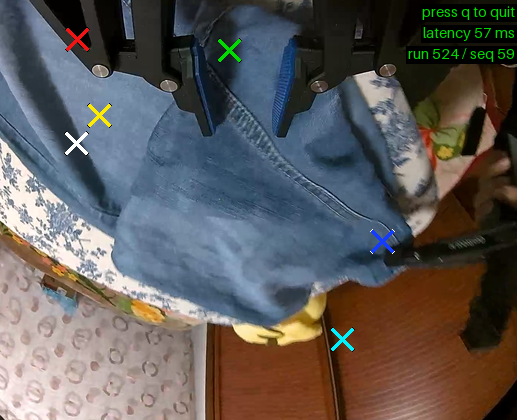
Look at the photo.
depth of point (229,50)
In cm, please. 9.9
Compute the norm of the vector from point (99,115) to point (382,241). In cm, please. 26.7
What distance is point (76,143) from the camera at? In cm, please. 14.2
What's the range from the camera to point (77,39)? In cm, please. 4.1
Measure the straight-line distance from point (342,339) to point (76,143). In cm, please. 91.2
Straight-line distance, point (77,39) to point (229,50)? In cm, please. 7.9
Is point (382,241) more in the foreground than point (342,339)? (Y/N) Y
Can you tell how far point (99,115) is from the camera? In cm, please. 13.4
